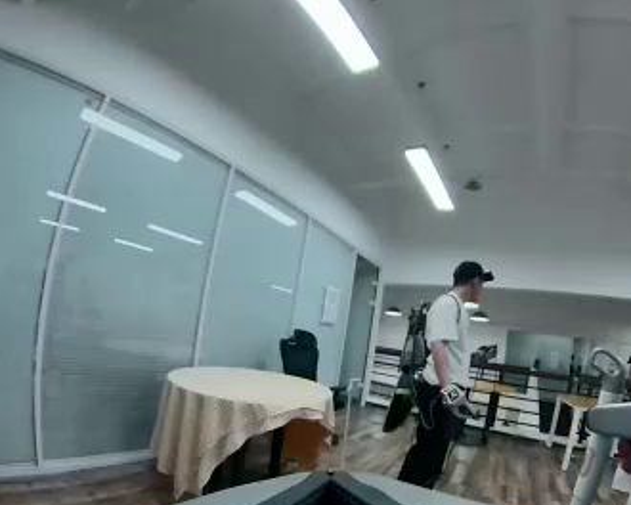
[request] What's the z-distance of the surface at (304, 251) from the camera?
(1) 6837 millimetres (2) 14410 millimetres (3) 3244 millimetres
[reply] (3) 3244 millimetres
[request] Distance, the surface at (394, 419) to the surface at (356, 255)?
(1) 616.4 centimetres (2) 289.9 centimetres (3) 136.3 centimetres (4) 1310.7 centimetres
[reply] (2) 289.9 centimetres
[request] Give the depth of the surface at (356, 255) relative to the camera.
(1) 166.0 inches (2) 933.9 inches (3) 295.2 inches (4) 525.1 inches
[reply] (1) 166.0 inches
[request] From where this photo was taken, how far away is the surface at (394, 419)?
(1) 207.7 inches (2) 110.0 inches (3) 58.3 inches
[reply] (3) 58.3 inches
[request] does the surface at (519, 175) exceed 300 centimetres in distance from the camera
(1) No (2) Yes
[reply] (2) Yes
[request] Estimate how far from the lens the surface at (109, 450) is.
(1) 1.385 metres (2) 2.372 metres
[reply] (1) 1.385 metres
